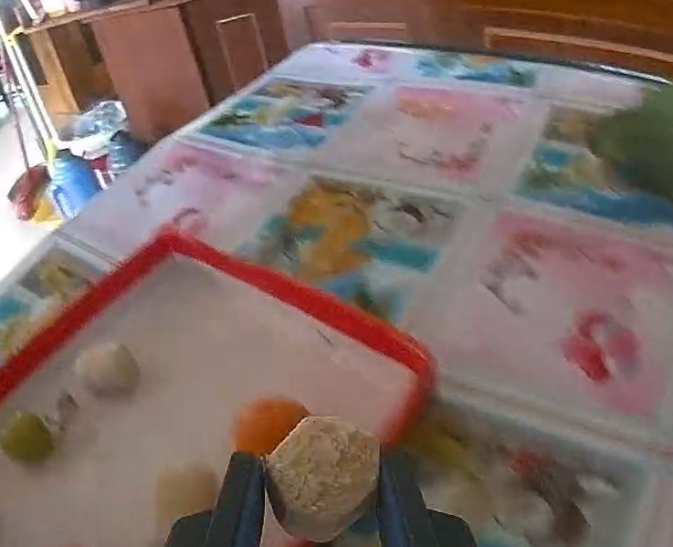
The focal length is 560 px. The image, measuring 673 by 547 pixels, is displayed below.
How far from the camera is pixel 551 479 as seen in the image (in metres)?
0.208

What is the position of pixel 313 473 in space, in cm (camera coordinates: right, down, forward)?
(-0.5, 4.1, 11.0)

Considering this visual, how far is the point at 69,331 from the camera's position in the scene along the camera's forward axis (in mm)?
303

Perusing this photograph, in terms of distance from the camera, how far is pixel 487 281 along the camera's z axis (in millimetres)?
302

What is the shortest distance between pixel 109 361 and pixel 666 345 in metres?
0.285

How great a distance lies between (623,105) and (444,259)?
0.779ft

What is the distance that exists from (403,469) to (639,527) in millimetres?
144

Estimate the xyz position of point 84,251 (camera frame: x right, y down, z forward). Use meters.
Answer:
(-0.184, -0.019, 0.383)

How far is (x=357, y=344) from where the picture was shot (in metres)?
0.266

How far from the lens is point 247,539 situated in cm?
9.1

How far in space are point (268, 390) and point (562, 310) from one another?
0.514 ft

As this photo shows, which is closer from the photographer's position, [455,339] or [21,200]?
[455,339]

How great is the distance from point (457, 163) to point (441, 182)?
28mm

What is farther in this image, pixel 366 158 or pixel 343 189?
pixel 366 158

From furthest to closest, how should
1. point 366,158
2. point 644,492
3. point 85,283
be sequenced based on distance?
point 366,158, point 85,283, point 644,492

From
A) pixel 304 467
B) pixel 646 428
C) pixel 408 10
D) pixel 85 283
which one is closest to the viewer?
pixel 304 467

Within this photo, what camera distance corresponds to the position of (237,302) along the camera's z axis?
314 mm

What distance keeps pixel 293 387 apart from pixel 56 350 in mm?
148

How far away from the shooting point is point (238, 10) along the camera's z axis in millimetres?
1339

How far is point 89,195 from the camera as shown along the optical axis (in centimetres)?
165.0

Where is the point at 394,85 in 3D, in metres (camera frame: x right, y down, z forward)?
(0.055, -0.175, 0.501)

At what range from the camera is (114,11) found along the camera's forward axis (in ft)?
4.555

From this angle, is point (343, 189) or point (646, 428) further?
point (343, 189)
